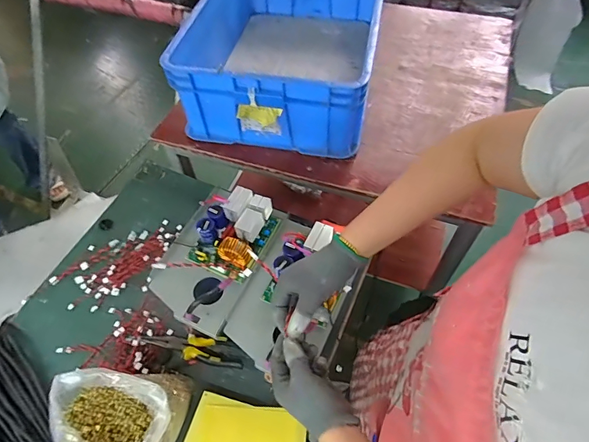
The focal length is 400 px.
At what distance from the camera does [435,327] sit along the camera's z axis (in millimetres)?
349

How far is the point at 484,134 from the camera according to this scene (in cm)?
41.8

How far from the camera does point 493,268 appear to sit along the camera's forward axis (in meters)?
0.309

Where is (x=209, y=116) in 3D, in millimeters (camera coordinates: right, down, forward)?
(-190, -232, 879)

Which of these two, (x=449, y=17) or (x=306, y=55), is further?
(x=449, y=17)

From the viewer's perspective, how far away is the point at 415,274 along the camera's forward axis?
1.197 m

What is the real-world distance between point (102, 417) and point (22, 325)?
1.013 ft

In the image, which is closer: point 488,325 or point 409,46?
point 488,325

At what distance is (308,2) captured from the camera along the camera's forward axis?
1215 mm

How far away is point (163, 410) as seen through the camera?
0.555m

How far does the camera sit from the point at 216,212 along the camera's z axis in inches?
29.38

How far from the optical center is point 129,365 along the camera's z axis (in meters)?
0.709

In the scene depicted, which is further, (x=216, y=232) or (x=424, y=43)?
(x=424, y=43)

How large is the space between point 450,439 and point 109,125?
255.0cm

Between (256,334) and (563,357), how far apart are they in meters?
0.487

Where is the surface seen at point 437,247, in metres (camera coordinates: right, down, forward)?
(0.423, 0.078, 1.173)

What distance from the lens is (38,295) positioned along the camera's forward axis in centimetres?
79.9

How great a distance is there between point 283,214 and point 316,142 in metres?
0.190

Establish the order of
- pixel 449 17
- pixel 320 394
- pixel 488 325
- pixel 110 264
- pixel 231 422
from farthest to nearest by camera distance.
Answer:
pixel 449 17 → pixel 110 264 → pixel 231 422 → pixel 320 394 → pixel 488 325

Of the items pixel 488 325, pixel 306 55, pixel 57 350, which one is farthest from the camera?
pixel 306 55

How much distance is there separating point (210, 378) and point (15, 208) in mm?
1669

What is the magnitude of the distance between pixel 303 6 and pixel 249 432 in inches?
46.25

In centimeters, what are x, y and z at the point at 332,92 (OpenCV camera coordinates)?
(7.3, -24.6, 76.0)
